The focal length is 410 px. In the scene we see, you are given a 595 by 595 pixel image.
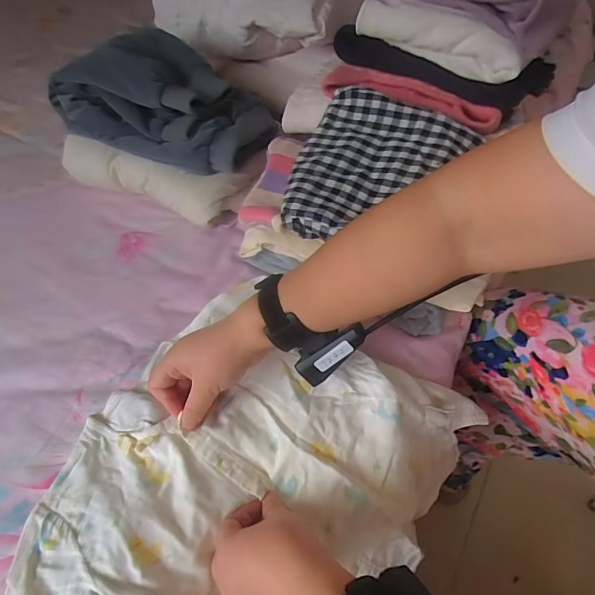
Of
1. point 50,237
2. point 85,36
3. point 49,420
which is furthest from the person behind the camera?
point 85,36

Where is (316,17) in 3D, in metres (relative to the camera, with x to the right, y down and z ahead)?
(0.029, -0.422, 0.623)

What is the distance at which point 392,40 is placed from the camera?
1.561ft

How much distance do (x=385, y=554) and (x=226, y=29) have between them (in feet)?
2.440

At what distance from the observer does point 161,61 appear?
0.548 metres

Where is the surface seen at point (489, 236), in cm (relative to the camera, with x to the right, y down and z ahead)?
(12.4, -3.9, 26.6)

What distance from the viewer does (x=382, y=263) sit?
0.294 meters

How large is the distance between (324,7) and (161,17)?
27.9cm

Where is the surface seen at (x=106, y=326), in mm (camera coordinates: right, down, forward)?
(-234, 35, 505)

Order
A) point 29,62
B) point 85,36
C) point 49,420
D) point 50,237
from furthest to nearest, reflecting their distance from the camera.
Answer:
point 85,36
point 29,62
point 50,237
point 49,420

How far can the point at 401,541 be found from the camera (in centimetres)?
39.7

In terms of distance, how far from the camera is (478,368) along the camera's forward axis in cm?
53.9

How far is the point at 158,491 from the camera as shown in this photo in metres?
0.363

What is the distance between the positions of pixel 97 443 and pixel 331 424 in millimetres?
231

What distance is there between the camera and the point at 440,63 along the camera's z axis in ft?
1.585

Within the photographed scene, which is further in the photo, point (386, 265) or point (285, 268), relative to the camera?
point (285, 268)

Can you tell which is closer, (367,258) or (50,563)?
(367,258)

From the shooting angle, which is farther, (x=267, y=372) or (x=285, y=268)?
(x=285, y=268)

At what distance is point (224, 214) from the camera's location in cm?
61.4

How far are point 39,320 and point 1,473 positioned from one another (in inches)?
7.40

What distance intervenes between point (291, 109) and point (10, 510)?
547mm

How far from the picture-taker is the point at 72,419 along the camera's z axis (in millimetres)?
425

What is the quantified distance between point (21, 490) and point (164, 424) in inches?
5.60
